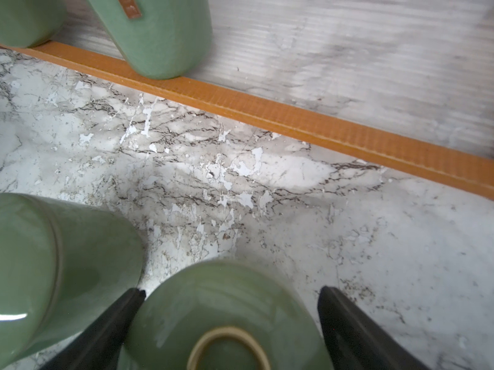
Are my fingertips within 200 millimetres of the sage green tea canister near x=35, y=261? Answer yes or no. Yes.
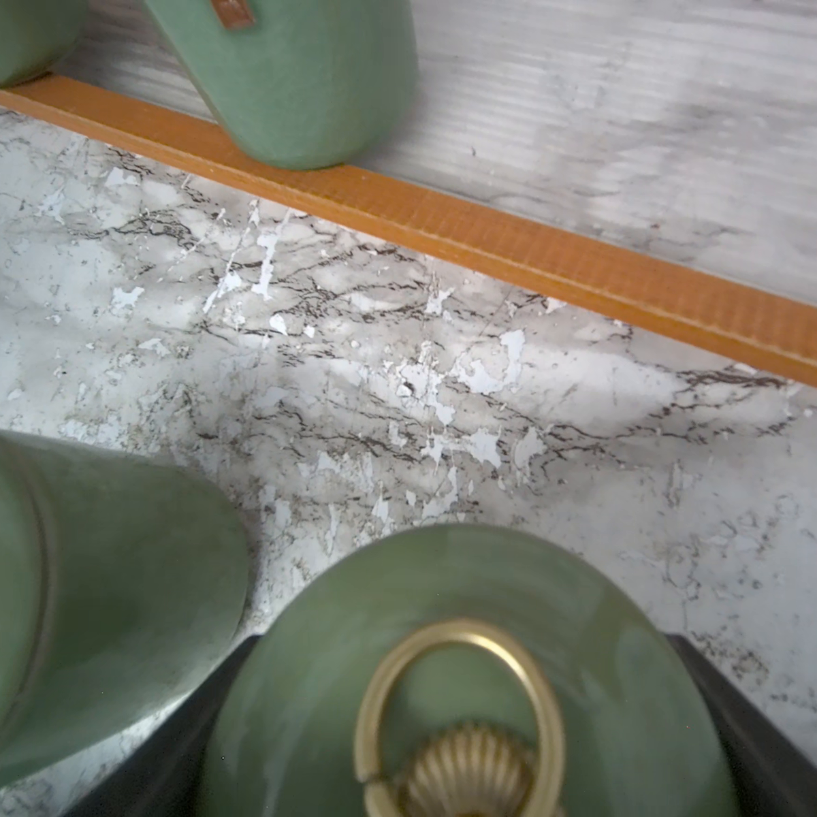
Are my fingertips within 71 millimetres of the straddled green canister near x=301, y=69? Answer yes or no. No.
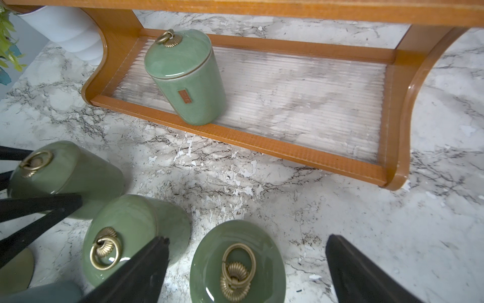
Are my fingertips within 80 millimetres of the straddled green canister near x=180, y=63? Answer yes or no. No.
